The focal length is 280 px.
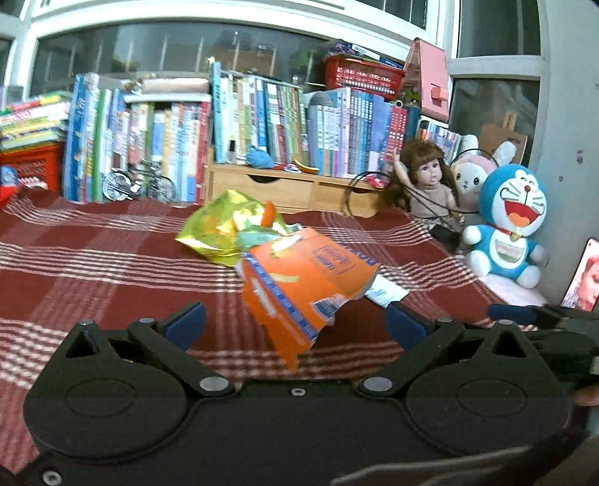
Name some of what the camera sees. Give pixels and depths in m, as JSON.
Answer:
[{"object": "torn orange carton", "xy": [307, 283], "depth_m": 0.236}, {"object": "red plaid cloth", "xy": [93, 268], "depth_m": 0.275}, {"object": "crinkled yellow-green foil wrapper", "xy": [221, 228], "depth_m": 0.358}]

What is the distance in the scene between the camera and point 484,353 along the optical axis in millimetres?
63

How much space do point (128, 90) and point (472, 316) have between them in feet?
2.574

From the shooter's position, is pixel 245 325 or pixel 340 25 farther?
pixel 340 25

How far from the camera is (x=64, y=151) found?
17.32 inches

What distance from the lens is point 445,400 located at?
4.8cm

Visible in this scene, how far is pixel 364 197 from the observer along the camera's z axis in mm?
677

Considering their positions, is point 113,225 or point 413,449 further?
point 113,225

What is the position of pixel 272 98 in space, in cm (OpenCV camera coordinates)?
(-6.0, -32.4, 60.4)

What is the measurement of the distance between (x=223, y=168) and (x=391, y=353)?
0.494m

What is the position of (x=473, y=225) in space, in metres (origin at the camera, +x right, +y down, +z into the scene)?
(0.347, -0.020, 0.475)

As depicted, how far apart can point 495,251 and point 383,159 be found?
37.3cm

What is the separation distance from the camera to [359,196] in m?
0.674

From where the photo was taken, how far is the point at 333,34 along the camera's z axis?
658 millimetres

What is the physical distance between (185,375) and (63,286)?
0.289 metres

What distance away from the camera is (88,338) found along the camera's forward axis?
0.069m

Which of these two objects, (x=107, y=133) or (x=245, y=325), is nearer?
(x=245, y=325)

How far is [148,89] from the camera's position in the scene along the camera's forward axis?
0.496 metres
